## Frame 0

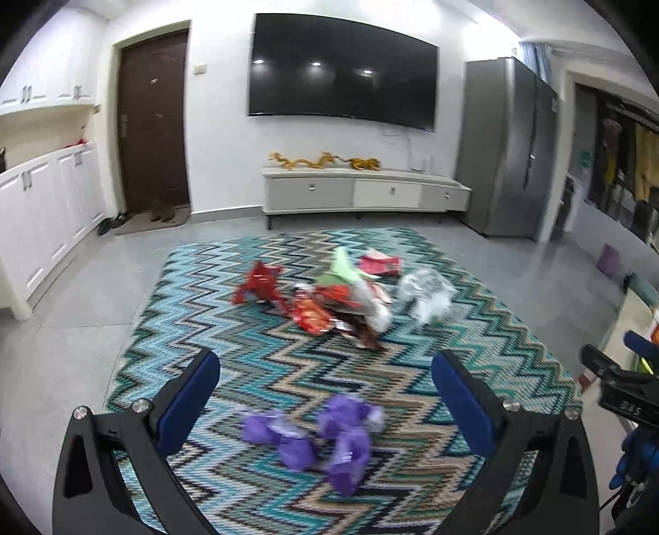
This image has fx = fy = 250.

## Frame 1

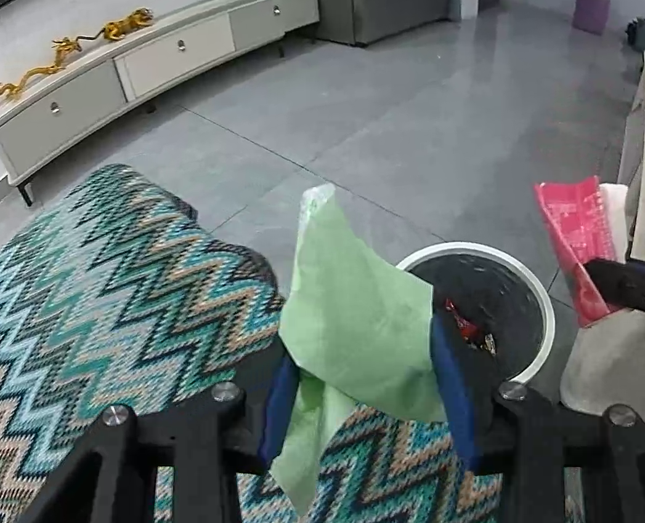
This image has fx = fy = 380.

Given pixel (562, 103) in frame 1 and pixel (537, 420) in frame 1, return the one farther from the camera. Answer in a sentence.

Pixel (562, 103) in frame 1 lies farther out.

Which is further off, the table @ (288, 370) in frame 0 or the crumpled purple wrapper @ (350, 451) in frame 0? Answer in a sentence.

The table lies farther out.

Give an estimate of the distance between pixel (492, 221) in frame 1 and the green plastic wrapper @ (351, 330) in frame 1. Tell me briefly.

Estimated: 94.3 centimetres.

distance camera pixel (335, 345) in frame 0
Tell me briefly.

Close to 30.2 centimetres.

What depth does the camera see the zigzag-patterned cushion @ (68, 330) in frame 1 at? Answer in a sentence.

It's 27.1 centimetres away.

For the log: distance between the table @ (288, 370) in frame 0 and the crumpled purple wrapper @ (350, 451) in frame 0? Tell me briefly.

approx 12.8 centimetres

